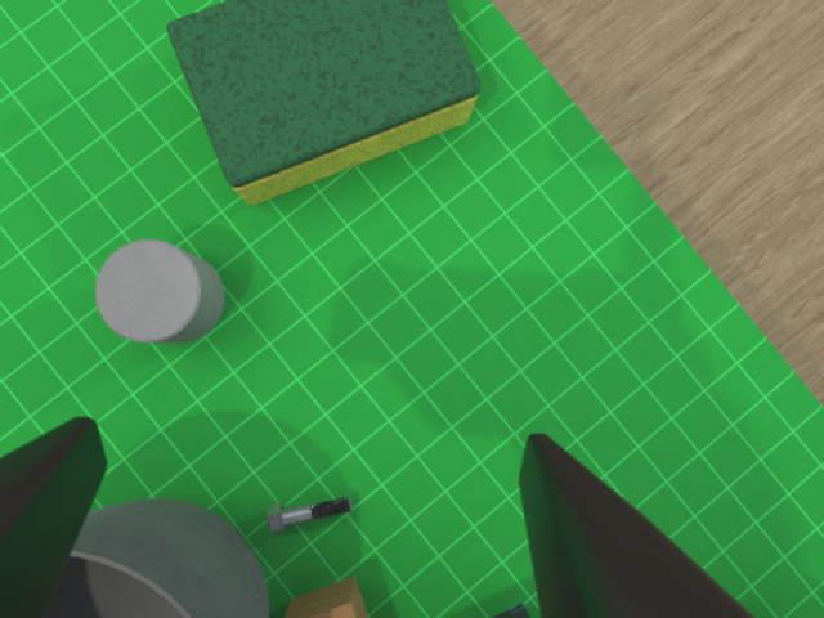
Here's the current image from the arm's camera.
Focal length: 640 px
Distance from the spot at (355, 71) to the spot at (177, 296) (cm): 9
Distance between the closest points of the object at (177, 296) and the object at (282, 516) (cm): 6
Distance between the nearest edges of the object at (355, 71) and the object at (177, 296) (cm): 3
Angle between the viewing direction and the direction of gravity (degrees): 4
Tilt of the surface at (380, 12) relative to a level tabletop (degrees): 0
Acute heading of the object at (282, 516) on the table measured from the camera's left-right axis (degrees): 11
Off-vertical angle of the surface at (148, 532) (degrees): 3
